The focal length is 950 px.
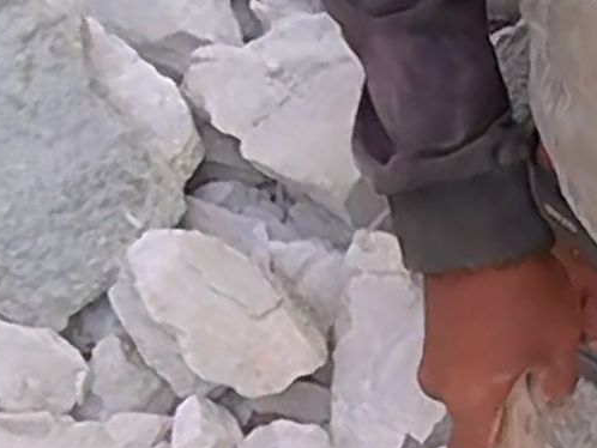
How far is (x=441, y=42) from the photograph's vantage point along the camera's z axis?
0.394 m

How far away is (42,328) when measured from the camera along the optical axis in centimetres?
65.7

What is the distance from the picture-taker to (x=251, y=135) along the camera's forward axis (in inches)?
26.80

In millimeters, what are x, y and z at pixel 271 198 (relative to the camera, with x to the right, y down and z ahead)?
(-20, -21, 765)

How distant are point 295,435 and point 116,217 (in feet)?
0.627

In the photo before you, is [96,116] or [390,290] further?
[96,116]

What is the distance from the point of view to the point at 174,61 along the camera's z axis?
78.4 centimetres

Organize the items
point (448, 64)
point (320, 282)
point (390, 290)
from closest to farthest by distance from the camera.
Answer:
point (448, 64) → point (390, 290) → point (320, 282)

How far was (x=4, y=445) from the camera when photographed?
634 millimetres

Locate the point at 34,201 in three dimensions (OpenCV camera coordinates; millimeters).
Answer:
(-170, -15, 658)

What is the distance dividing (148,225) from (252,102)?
11.4cm

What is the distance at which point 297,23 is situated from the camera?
2.428 ft

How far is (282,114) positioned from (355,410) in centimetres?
21.5

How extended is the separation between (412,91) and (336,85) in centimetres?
28.7

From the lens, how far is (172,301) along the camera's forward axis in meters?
0.621

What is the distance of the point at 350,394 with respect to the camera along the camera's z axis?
1.979 feet

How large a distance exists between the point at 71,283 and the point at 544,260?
36.4 centimetres

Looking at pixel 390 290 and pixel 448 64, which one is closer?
pixel 448 64

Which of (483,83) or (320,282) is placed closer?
(483,83)

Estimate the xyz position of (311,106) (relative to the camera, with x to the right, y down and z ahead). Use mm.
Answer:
(10, -84, 679)

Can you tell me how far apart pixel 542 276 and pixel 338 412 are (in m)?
0.236

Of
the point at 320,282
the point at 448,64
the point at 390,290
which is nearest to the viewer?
the point at 448,64

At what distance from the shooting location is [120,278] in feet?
2.140
